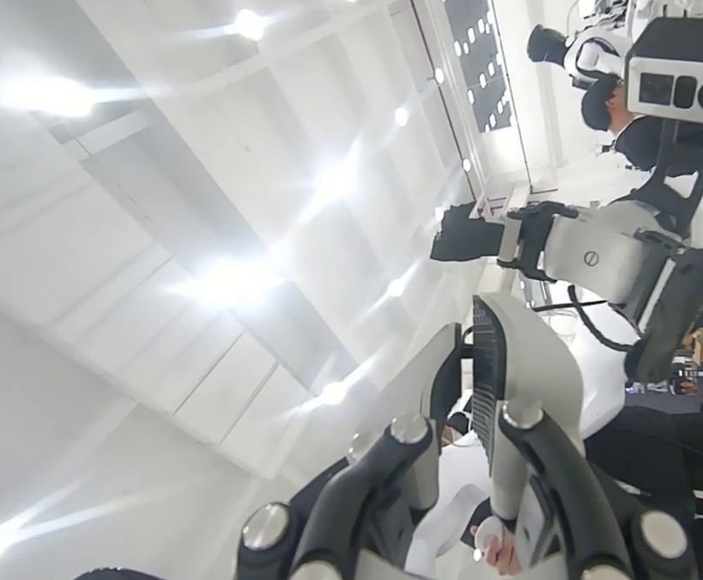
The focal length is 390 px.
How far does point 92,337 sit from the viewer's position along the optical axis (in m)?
4.92

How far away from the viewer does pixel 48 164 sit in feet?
16.53

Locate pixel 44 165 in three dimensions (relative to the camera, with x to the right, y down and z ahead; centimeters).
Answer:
(-285.5, -118.5, 502.7)

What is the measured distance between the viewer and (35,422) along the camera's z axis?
450.2 cm

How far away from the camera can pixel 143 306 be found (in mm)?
5160

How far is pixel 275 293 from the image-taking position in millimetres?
5551

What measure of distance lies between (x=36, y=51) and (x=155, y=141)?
1125mm

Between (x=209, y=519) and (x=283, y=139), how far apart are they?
4777mm

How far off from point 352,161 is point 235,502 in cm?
480.7

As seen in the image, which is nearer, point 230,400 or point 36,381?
point 36,381

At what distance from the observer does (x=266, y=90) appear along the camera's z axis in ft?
18.91

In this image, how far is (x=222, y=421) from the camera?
16.614 ft

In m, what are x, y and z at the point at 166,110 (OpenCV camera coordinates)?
(-1.863, -1.928, 5.216)

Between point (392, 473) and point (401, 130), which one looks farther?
point (401, 130)

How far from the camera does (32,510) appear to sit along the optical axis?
167.05 inches

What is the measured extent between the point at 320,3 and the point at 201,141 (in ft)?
9.27

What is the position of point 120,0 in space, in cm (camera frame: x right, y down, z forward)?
(-221.8, -298.0, 519.0)

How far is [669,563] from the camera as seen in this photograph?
0.159 feet

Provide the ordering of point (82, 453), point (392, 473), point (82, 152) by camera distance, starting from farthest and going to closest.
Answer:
point (82, 152) > point (82, 453) > point (392, 473)

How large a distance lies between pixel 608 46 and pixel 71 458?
216.75 inches

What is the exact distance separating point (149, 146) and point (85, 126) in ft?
1.85

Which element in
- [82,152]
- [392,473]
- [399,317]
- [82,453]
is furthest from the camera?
[399,317]

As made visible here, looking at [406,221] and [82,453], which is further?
[406,221]
